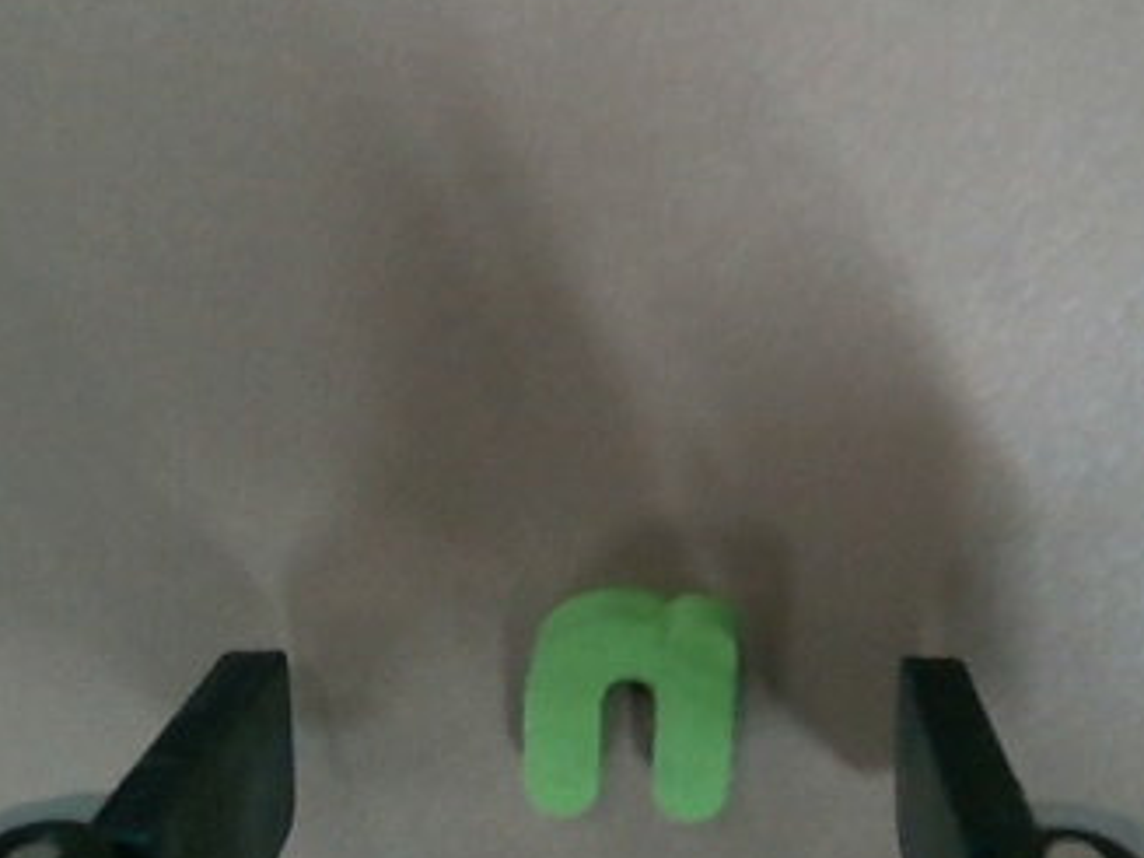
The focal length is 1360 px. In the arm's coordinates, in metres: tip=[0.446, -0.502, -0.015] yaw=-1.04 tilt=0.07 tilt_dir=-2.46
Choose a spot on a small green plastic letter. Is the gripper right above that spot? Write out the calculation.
Small green plastic letter: pixel (606, 639)
Going straight down, the gripper lands at: (590, 762)
Offset right in the image ≈ 0.003 m
Offset up in the image ≈ 0.024 m
Image right, in the arm's axes = (cos(yaw), sin(yaw)) = (cos(-1.04), sin(-1.04)) = (0.506, -0.862)
Image up, in the arm's axes = (-sin(yaw), cos(yaw)) = (0.862, 0.506)
Move = offset right × image right + offset up × image up = 0.003 × (0.506, -0.862) + 0.024 × (0.862, 0.506) = (0.022, 0.010) m
New position = tip + move = (0.446, -0.502) + (0.022, 0.010) = (0.468, -0.492) m
Length of the move = √(0.022² + 0.010²) = 0.024 m
Lined up (within 0.02 m)? 0.024 ≥ 0.02, so no
